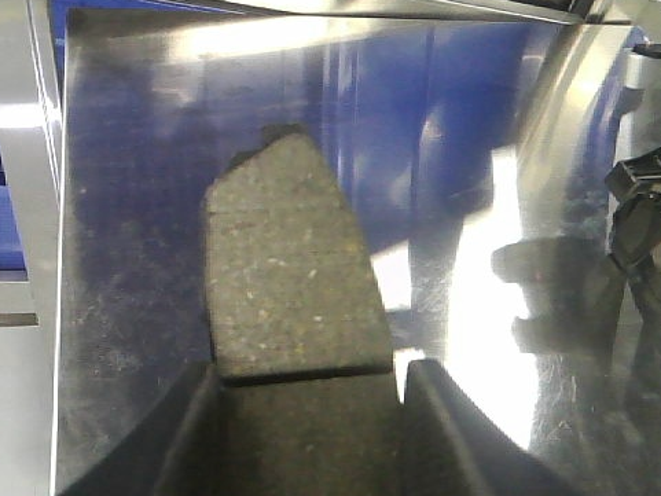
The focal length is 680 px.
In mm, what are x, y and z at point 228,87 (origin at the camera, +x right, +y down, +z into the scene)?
(-84, -132, 550)

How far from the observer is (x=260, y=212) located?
0.13 metres

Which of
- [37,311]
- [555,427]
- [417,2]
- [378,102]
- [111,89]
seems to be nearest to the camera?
[555,427]

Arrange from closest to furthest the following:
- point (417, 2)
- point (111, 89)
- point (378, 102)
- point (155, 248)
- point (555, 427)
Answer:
point (555, 427) < point (155, 248) < point (111, 89) < point (378, 102) < point (417, 2)

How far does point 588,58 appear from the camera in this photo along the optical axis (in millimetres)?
696

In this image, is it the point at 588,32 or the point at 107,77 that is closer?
the point at 107,77

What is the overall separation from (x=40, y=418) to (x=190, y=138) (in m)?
0.89

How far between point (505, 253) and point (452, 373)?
0.380 ft

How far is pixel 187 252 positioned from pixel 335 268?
0.32m

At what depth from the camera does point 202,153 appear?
49.1 centimetres

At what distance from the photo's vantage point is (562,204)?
1.730 ft

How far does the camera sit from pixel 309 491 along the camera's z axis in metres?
0.11

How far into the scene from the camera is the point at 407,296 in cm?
43.5

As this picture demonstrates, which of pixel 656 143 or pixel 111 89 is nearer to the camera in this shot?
pixel 111 89

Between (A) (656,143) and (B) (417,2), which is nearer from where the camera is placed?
(A) (656,143)

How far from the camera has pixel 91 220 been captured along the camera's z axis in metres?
0.43

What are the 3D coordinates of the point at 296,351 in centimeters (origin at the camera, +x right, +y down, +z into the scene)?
(-0.6, 1.7, 11.4)

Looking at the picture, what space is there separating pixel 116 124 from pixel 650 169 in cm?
36.3

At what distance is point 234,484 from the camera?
0.11m

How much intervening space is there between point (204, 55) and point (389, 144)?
0.18m

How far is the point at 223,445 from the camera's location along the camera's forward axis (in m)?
0.11

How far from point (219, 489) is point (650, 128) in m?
0.62

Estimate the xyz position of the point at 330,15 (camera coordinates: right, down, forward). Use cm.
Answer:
(0.0, -22.8, 66.0)
